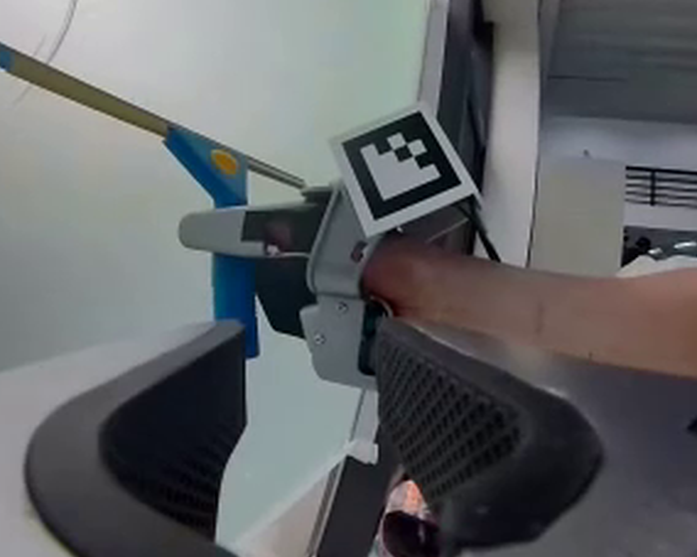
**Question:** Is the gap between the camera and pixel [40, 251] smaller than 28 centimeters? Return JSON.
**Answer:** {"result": true}

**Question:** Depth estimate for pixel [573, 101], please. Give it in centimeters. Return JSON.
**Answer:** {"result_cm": 261.6}

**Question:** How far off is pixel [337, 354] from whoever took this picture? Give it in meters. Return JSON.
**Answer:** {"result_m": 0.227}

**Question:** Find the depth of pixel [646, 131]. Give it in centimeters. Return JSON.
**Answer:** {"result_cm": 269.9}

